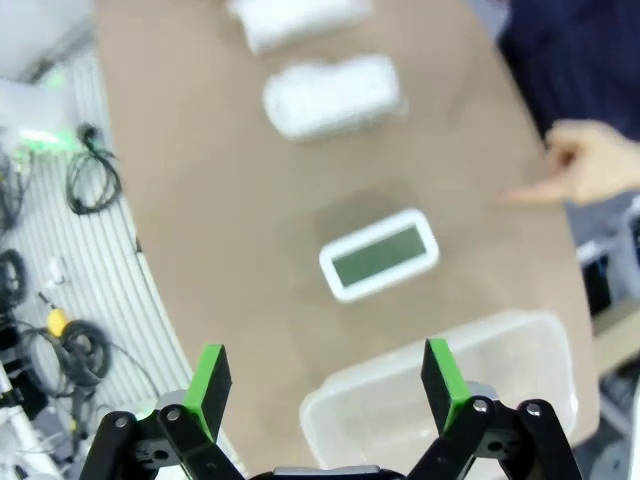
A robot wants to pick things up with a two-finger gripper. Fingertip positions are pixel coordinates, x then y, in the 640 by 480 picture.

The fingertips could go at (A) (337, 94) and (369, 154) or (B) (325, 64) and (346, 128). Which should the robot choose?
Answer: B

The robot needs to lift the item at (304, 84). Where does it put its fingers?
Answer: [[324, 63], [348, 127]]

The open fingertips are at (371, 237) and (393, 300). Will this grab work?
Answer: No

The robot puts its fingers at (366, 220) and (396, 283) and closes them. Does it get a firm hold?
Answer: Yes

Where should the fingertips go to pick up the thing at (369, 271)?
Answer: [[364, 221], [391, 285]]

